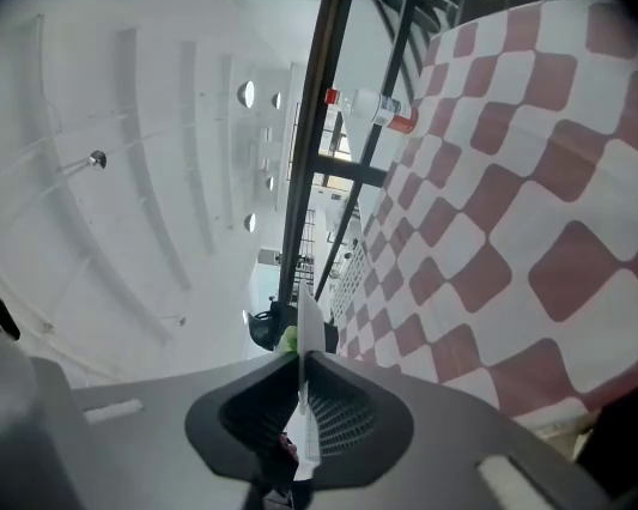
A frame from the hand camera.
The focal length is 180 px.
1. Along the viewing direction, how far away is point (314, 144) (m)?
0.55
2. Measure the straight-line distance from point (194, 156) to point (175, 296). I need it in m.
3.33
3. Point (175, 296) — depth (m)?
3.40
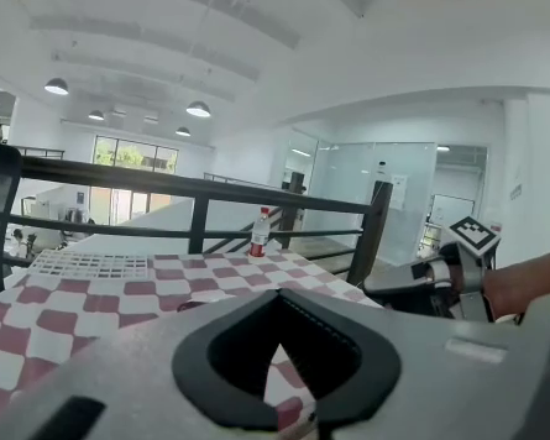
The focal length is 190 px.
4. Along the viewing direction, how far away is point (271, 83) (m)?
3.50
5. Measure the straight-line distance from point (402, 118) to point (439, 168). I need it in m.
3.36
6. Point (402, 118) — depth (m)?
2.97
